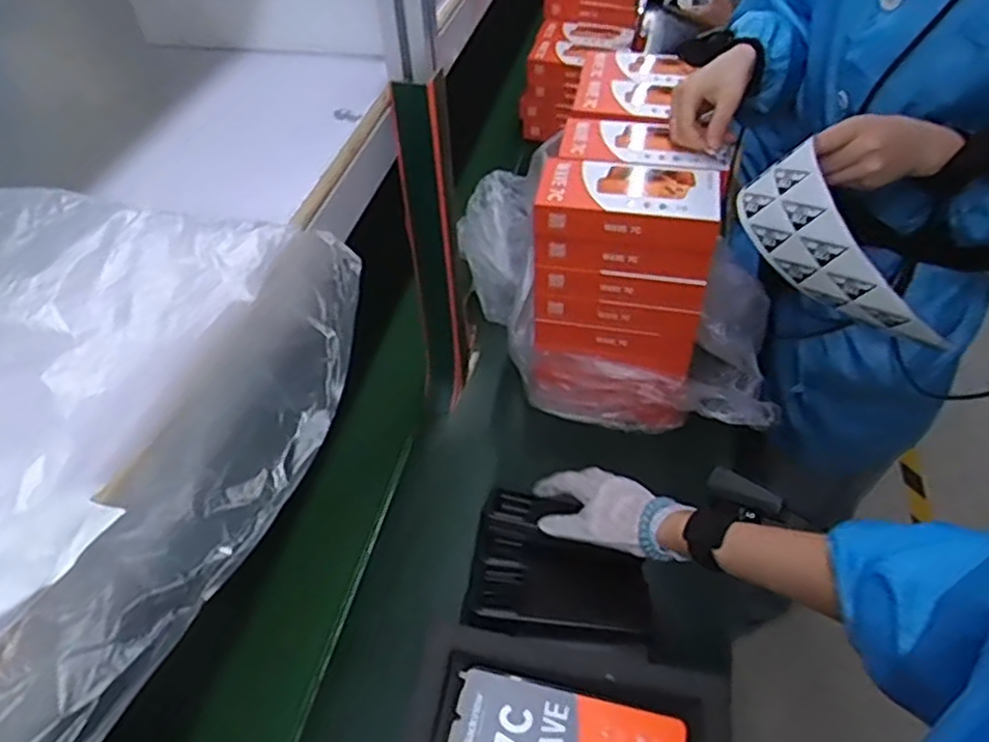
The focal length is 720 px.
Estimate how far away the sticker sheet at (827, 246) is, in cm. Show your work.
Opposite edges: (807, 138), (947, 350)
Physical size ≈ 22.1 cm
Size in pixels = sqrt((947 - 807)^2 + (350 - 138)^2) = 254 px
Depth = focal length * physical size / size in pixels = 720 * 22.1 / 254 = 62.6 cm
